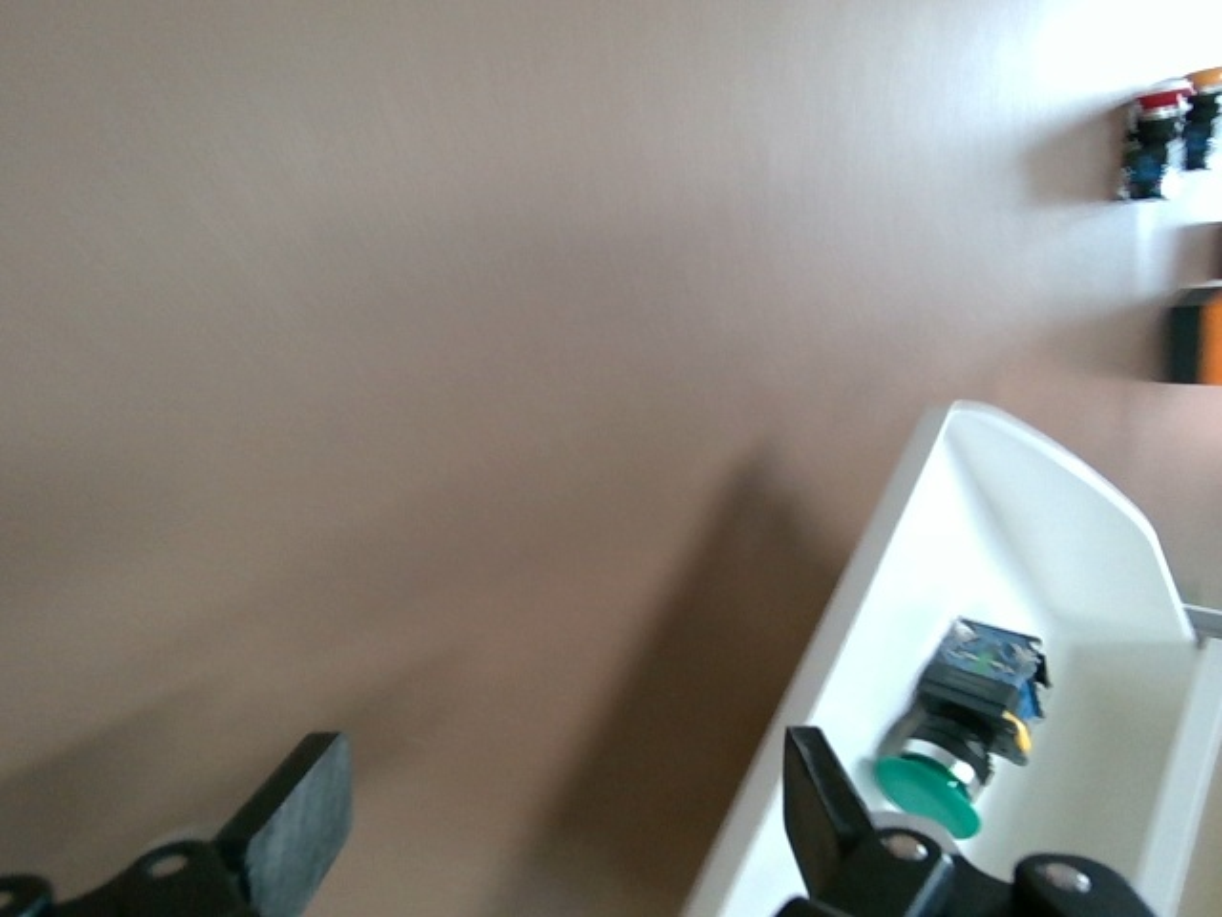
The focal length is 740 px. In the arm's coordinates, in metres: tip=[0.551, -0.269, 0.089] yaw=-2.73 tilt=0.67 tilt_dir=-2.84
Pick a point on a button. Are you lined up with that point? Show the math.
Button: at (965, 723)
Where the gripper would land if it went straight down: (397, 622)
Offset right in the picture ≈ 0.200 m
Offset up in the picture ≈ -0.067 m
Picture right, in the arm's axes = (cos(yaw), sin(yaw)) = (cos(-2.73), sin(-2.73)) = (-0.916, -0.400)
Picture up, in the arm's axes = (-sin(yaw), cos(yaw)) = (0.400, -0.916)
Move = offset right × picture right + offset up × picture up = 0.200 × (-0.916, -0.400) + (-0.067) × (0.400, -0.916) = (-0.210, -0.019) m
Target = tip + move = (0.551, -0.269) + (-0.210, -0.019) = (0.341, -0.288) m
Length of the move = √((-0.210)² + (-0.019)²) = 0.211 m
Lined up (within 0.02 m)? 0.211 ≥ 0.02, so no
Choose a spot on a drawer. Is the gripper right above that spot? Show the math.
Drawer: at (1032, 554)
Where the gripper would land if it went straight down: (397, 622)
Offset right in the picture ≈ 0.283 m
Offset up in the picture ≈ -0.013 m (measured parallel to the ground, though from here the point appears above the landing spot)
Picture right, in the arm's axes = (cos(yaw), sin(yaw)) = (cos(-2.73), sin(-2.73)) = (-0.916, -0.400)
Picture up, in the arm's axes = (-sin(yaw), cos(yaw)) = (0.400, -0.916)
Move = offset right × picture right + offset up × picture up = 0.283 × (-0.916, -0.400) + (-0.013) × (0.400, -0.916) = (-0.264, -0.101) m
Target = tip + move = (0.551, -0.269) + (-0.264, -0.101) = (0.287, -0.370) m
Length of the move = √((-0.264)² + (-0.101)²) = 0.283 m
Lined up (within 0.02 m)? 0.283 ≥ 0.02, so no
